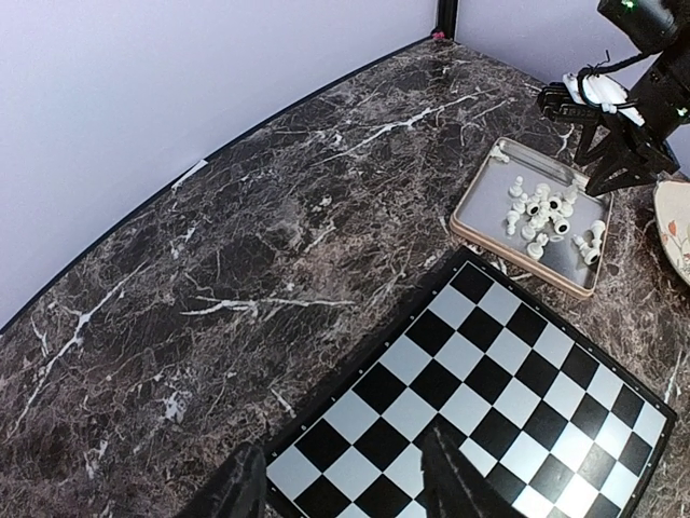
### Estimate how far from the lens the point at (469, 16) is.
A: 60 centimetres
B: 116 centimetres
A

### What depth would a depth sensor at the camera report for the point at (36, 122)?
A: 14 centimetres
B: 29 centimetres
B

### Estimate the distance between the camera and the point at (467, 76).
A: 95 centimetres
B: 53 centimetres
B

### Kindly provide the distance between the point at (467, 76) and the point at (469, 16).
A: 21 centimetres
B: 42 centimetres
A

